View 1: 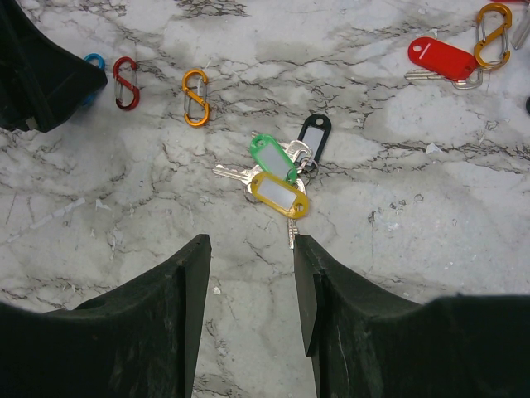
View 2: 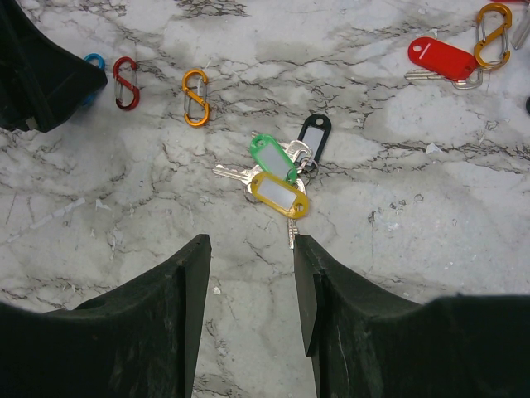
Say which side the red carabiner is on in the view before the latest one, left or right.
left
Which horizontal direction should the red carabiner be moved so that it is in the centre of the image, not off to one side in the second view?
right
